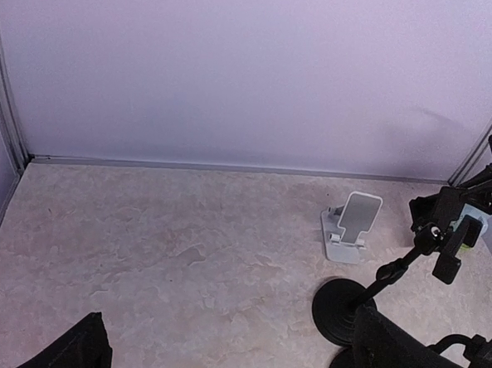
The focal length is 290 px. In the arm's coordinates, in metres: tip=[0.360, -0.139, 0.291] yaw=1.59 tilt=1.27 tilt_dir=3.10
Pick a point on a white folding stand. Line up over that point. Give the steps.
White folding stand: at (345, 222)
Where the gripper would land: below the picture
Error right in the picture ~ 0.236 m
Error up in the picture ~ 0.250 m
Picture right, in the arm's axes = (cos(yaw), sin(yaw)) = (cos(1.59), sin(1.59)) = (-0.019, 1.000)
Picture up, in the arm's axes = (-sin(yaw), cos(yaw)) = (-1.000, -0.019)
Move = error right * picture right + error up * picture up = 0.236 * (-0.019, 1.000) + 0.250 * (-1.000, -0.019) = (-0.254, 0.231) m
Target = tip + move = (0.360, -0.139) + (-0.254, 0.231) = (0.106, 0.092) m
Length of the move = sqrt((-0.254)**2 + 0.231**2) = 0.343 m
Lined up already (within 0.02 m)? 0.343 >= 0.02, so no
